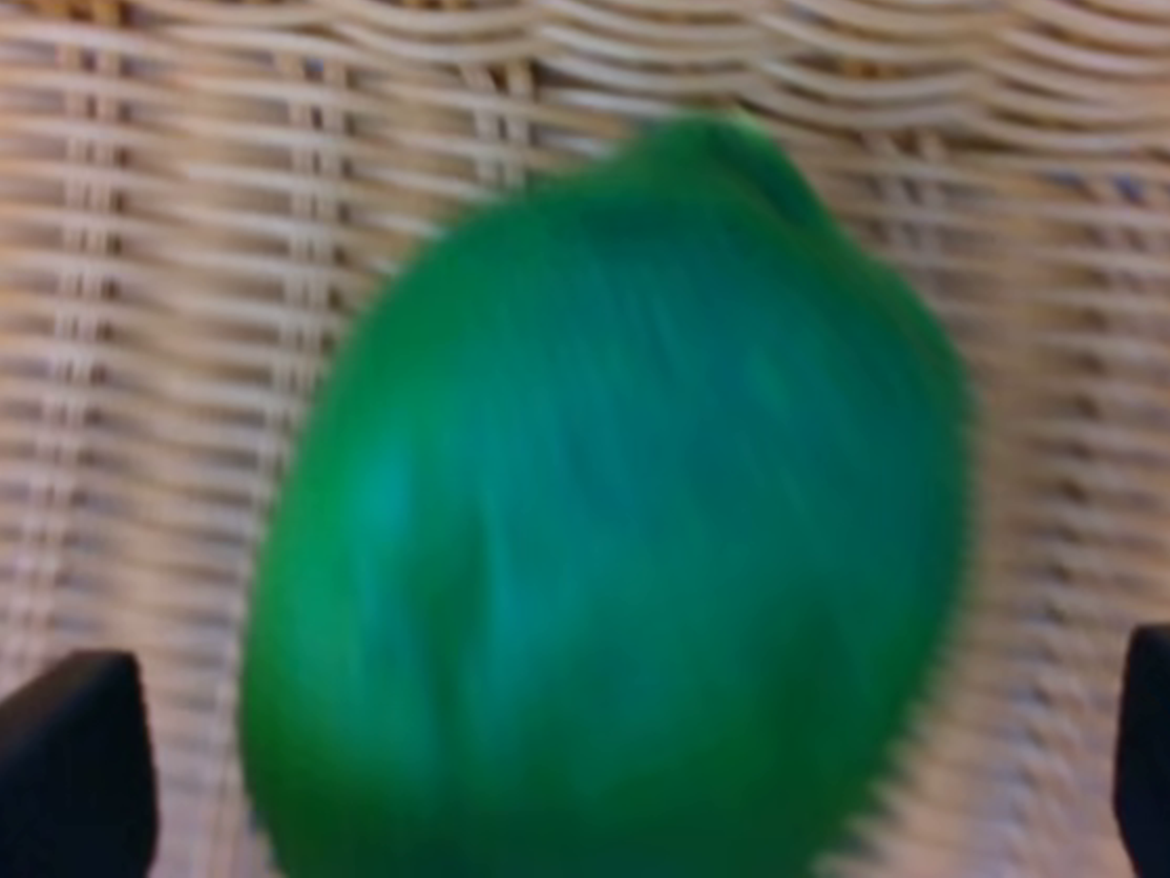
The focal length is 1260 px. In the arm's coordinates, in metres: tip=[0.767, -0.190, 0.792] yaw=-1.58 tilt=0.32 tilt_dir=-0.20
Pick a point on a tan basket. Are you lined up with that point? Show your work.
Tan basket: pixel (211, 89)
Where the gripper would land: (598, 583)
Offset right in the picture: about -0.050 m
Offset up in the picture: about 0.065 m
Picture right, in the arm's axes = (cos(yaw), sin(yaw)) = (cos(-1.58), sin(-1.58)) = (-0.009, -1.000)
Picture up, in the arm's axes = (-sin(yaw), cos(yaw)) = (1.000, -0.009)
Move = offset right * picture right + offset up * picture up = -0.050 * (-0.009, -1.000) + 0.065 * (1.000, -0.009) = (0.065, 0.049) m
Goal = tip + move = (0.767, -0.190) + (0.065, 0.049) = (0.832, -0.141) m
Length of the move = sqrt(0.065^2 + 0.049^2) = 0.081 m
Lined up (within 0.02 m)? 0.081 >= 0.02, so no
